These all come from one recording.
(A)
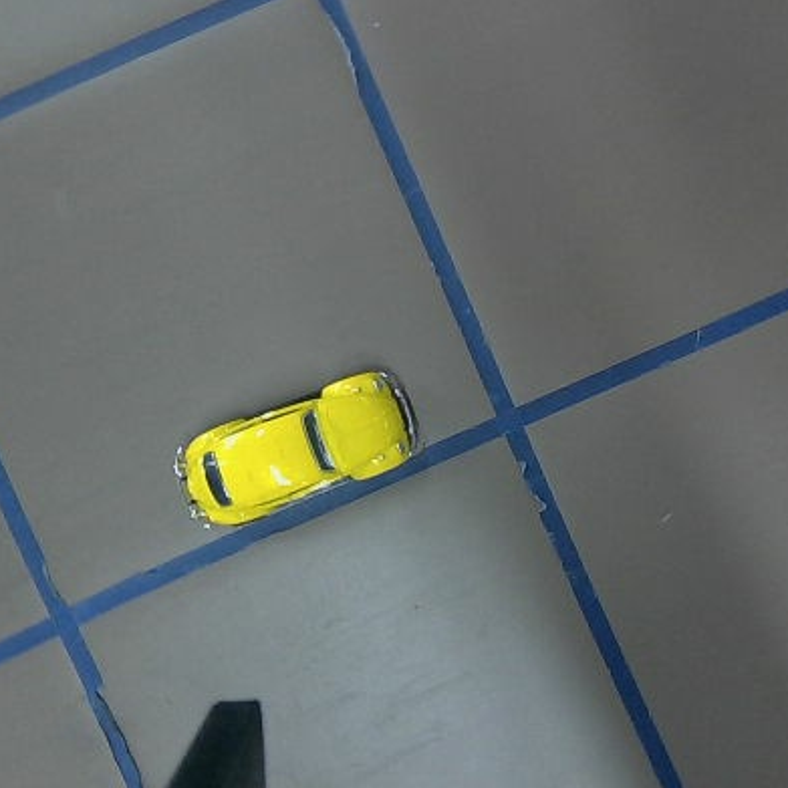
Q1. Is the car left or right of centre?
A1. left

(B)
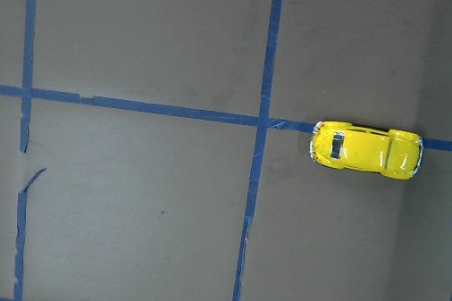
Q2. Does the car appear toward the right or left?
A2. right

